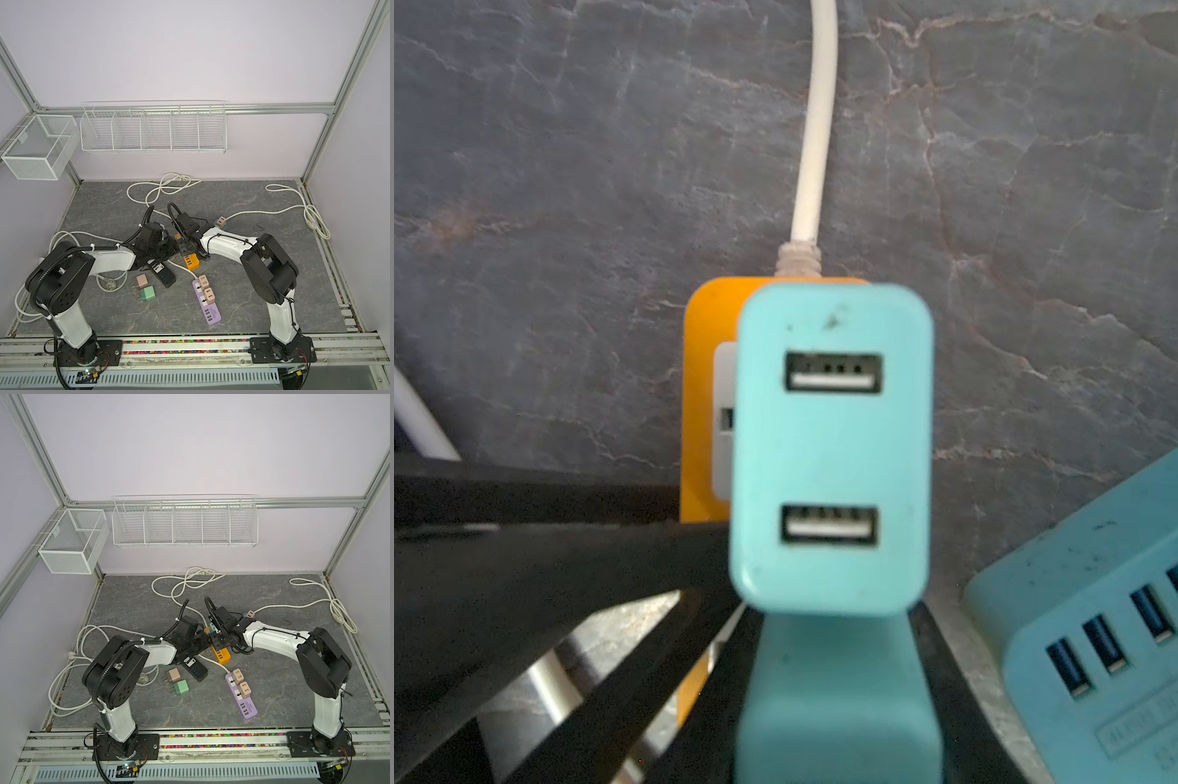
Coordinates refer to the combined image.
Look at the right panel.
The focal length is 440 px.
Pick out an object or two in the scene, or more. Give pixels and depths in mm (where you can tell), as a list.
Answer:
- teal adapter [829, 448]: 56 mm
- blue power strip [1149, 612]: 93 mm
- teal plug [835, 700]

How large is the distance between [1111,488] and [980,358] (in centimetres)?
5.2

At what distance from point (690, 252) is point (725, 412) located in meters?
0.057

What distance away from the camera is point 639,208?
0.457ft

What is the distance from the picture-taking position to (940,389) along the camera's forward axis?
127 mm

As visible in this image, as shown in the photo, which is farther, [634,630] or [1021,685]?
[634,630]

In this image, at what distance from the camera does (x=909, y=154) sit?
5.05 inches

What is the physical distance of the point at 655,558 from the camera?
8.2 cm

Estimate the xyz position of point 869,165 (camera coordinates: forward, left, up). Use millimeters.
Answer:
(130, -26, 64)

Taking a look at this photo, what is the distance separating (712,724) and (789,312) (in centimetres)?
5.6

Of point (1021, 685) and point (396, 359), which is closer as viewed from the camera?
point (1021, 685)

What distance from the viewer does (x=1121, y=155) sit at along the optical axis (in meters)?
0.120

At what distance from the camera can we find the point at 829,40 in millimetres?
126

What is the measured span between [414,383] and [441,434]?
0.020 m

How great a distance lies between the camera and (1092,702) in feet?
0.304

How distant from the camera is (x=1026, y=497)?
12.3 centimetres

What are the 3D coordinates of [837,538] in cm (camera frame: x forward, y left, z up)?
(5.6, -0.7, -1.7)

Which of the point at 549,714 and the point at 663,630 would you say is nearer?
the point at 663,630
